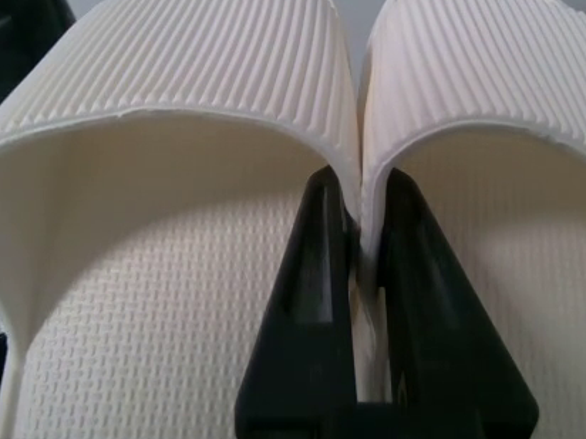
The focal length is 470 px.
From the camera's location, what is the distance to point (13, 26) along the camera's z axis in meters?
0.372

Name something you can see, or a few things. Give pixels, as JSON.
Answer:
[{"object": "slippers", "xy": [160, 135]}]

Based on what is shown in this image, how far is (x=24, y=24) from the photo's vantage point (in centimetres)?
37.2

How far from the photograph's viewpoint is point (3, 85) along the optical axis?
361 mm

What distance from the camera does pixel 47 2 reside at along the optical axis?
1.225 ft
